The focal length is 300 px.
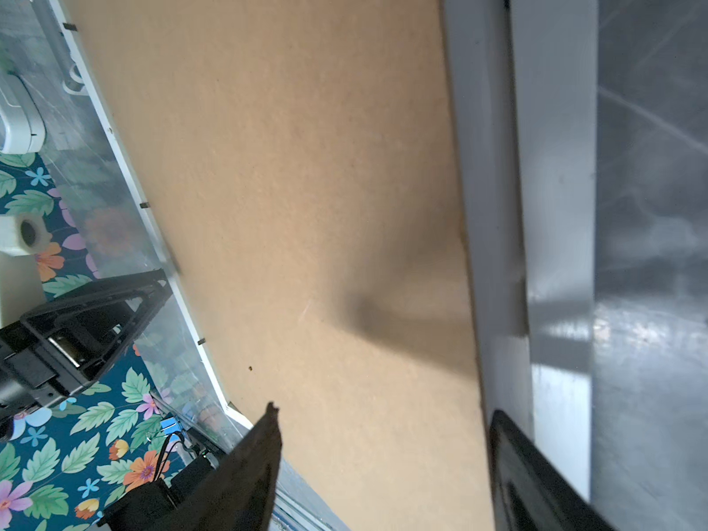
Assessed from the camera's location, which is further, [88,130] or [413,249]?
[88,130]

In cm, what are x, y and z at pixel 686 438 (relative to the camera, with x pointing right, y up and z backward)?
(12.3, -6.0, -10.0)

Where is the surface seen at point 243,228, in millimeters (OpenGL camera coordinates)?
(-50, 16, -142)

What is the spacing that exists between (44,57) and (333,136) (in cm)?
50.5

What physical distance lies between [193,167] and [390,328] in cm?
12.8

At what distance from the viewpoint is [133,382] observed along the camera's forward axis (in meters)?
0.752

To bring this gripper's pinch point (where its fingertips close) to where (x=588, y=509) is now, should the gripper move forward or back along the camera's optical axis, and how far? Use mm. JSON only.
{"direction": "back", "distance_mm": 39}

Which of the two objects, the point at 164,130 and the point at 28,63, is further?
the point at 28,63

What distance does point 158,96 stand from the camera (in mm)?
159

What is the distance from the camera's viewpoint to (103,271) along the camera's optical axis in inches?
24.13

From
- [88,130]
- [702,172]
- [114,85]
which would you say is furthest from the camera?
[88,130]

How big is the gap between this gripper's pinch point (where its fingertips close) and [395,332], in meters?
0.028

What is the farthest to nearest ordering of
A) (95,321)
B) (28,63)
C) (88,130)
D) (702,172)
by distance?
(28,63) → (88,130) → (95,321) → (702,172)

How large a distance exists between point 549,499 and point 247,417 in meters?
0.300

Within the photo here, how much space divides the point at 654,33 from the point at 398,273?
94 mm

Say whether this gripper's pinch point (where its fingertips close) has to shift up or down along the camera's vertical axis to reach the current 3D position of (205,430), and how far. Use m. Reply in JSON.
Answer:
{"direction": "down", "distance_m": 0.228}

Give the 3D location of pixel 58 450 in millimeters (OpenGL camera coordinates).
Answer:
(-593, -348, -668)

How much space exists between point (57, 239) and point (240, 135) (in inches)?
30.45

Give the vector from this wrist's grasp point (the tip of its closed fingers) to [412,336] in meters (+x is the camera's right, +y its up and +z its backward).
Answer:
(0.013, 0.025, -0.004)

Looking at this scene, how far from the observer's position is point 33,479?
646 mm

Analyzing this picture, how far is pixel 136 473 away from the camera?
0.760 m

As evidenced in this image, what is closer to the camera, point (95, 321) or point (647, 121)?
point (647, 121)

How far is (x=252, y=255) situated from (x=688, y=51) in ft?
0.539

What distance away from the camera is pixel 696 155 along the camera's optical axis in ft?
0.244

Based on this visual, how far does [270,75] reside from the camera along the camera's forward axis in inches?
3.57

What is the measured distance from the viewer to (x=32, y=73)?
435 mm

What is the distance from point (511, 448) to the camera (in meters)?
0.074
